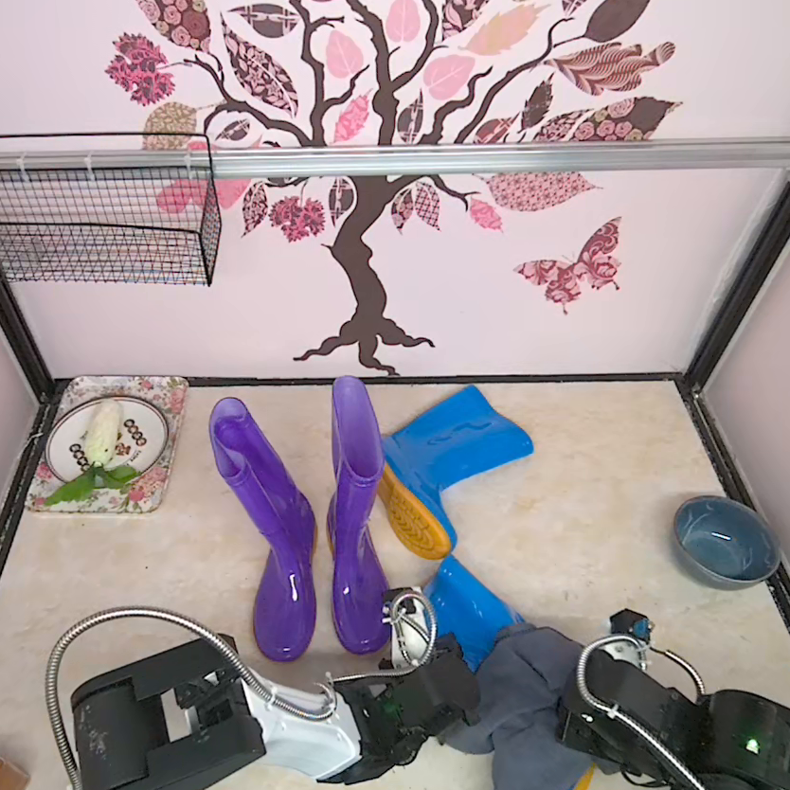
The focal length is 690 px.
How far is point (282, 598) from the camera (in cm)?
89.8
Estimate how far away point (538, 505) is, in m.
1.067
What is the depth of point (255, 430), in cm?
85.8
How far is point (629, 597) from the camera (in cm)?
96.2
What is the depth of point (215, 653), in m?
0.482
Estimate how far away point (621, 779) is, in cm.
64.2
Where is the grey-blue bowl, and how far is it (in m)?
(721, 542), 1.008 m
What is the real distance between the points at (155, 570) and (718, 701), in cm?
72.5
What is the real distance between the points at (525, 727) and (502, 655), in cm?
8.7
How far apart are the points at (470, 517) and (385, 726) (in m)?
0.441
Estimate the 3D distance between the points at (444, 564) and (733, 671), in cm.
39.8
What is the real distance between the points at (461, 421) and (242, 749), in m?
0.772
